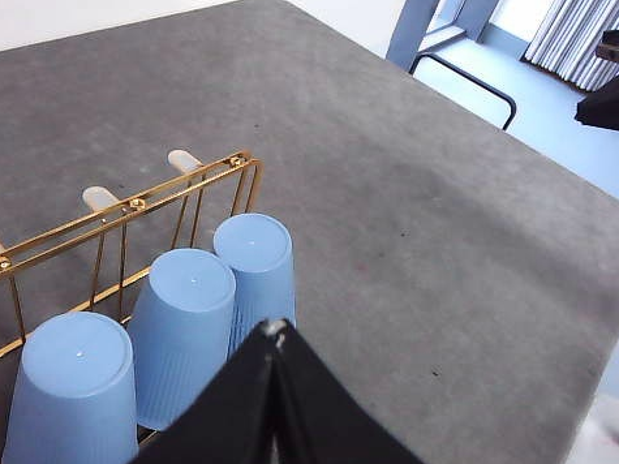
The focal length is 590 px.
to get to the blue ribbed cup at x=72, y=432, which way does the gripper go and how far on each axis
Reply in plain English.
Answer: To get to the blue ribbed cup at x=72, y=432: 106 millimetres left, 151 millimetres down and 142 millimetres forward.
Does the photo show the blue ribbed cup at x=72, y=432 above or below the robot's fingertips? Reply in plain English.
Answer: The blue ribbed cup at x=72, y=432 appears below the robot's fingertips in the photo.
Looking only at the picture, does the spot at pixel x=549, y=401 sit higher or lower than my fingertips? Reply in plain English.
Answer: In the picture, the spot at pixel x=549, y=401 appears lower than the fingertips.
